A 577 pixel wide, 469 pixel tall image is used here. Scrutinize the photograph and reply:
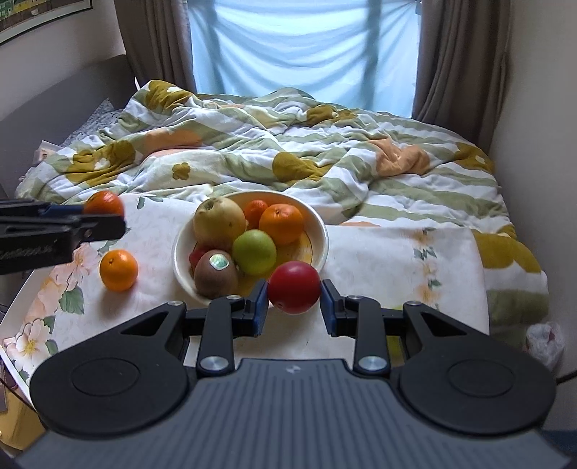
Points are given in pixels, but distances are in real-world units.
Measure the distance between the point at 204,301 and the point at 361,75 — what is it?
4.622 feet

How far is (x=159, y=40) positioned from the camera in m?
1.130

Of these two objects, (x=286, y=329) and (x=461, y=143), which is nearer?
(x=286, y=329)

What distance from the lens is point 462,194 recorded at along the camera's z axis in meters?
0.701

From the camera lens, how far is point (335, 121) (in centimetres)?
103.5

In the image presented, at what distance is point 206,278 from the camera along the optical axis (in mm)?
273

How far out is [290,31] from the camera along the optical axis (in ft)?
3.901

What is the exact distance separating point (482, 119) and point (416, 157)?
0.656m

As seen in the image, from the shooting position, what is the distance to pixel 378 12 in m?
1.000

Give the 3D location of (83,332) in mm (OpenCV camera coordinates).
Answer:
(-278, 148, 256)

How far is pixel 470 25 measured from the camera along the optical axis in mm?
755

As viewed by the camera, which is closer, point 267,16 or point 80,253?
point 80,253

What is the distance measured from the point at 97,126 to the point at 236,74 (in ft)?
2.808

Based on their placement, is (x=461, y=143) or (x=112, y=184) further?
(x=461, y=143)

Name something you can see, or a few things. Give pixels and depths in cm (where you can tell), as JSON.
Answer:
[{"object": "red fruit", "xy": [294, 287], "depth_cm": 12.7}, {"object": "tangerine", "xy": [105, 204]}, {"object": "flowered cloth", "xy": [397, 260], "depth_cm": 34.0}, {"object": "orange", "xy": [118, 270], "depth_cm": 28.7}]

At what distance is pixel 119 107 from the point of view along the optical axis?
1278mm

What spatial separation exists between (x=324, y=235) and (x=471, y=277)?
8.39 inches

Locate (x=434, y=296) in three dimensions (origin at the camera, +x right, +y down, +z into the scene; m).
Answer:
(0.178, 0.094, 0.295)
